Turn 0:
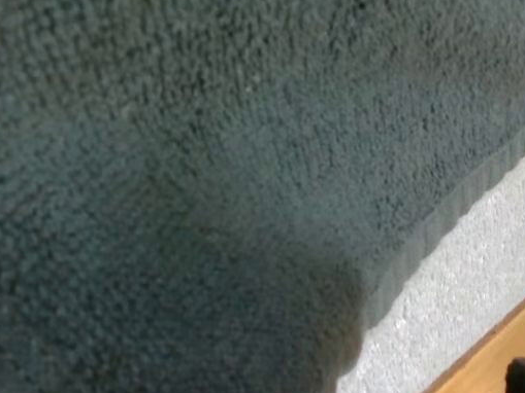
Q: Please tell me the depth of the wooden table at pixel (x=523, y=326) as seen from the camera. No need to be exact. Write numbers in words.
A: Twenty-six centimetres.
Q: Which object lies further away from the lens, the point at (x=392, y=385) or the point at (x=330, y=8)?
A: The point at (x=392, y=385).
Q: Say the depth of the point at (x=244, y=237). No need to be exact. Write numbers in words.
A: Twelve centimetres.
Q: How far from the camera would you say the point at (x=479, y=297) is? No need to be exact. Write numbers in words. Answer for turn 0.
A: Twenty-two centimetres.
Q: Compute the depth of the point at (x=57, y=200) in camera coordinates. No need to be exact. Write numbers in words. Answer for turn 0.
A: Nine centimetres.
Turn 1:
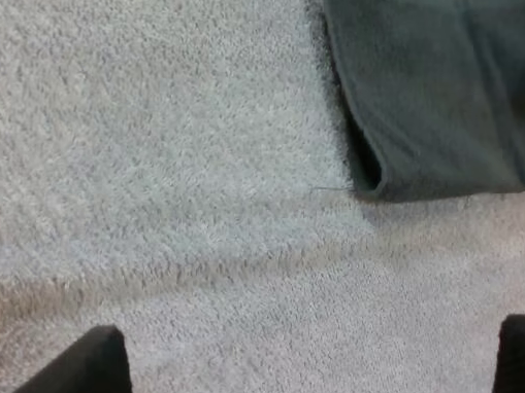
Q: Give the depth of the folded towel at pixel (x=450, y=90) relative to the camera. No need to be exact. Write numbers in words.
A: Forty-three centimetres.
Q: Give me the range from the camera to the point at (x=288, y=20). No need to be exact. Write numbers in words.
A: Thirty-five centimetres.
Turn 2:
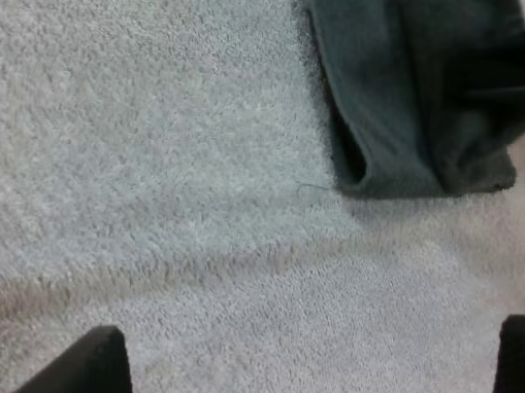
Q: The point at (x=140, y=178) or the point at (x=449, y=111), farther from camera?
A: The point at (x=449, y=111).
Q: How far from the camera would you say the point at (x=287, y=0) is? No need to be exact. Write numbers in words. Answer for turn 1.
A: Thirty-five centimetres.
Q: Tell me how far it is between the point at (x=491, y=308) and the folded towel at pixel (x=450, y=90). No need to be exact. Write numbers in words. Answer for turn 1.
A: Fifteen centimetres.
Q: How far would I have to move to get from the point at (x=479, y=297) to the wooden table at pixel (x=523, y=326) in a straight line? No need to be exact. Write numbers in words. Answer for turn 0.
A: Six centimetres.
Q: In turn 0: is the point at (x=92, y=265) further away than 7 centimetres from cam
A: Yep.
